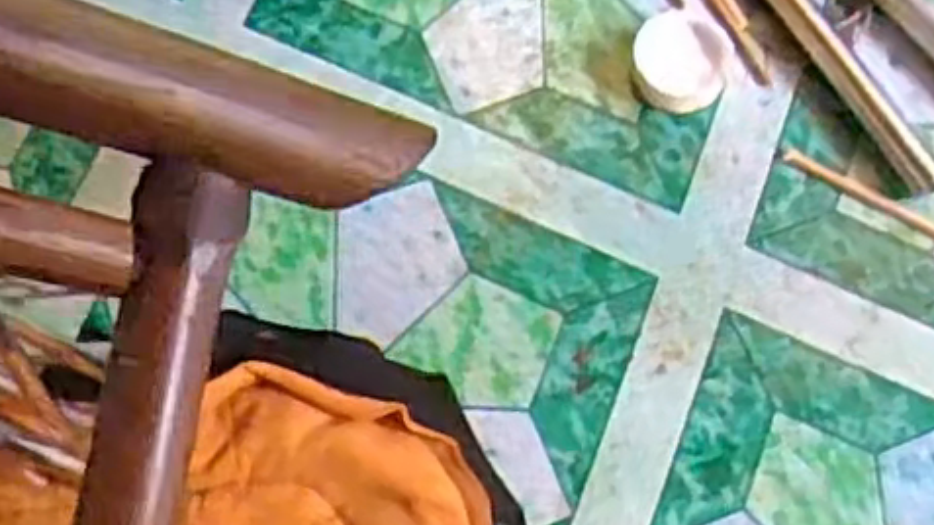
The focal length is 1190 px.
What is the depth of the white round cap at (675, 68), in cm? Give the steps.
Edges: (680, 8), (680, 115)
True size ≈ 3.5 cm
Apparent size = 115 − 8 = 107 px
Distance = focal length × true size / apparent size = 1190 × 3.5 / 107 = 38.9 cm
